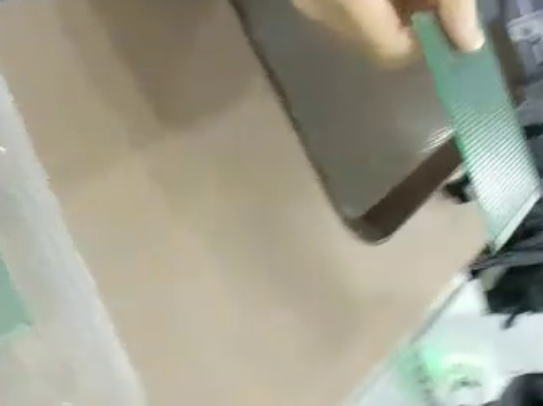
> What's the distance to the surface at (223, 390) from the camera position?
60.4 centimeters
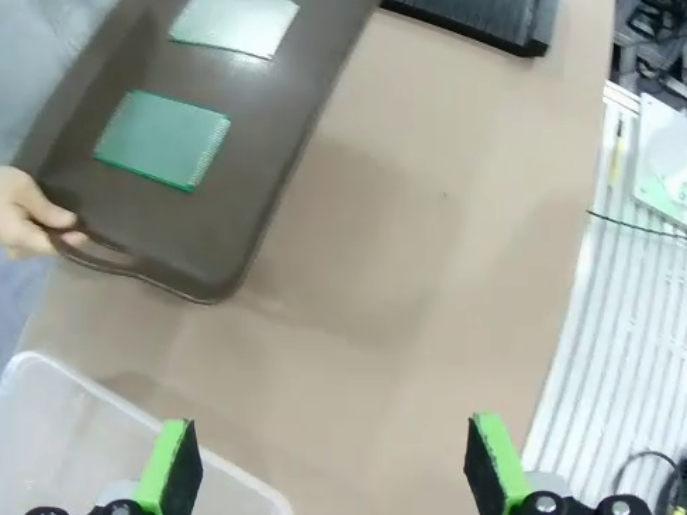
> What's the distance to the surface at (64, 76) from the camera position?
45.1 centimeters
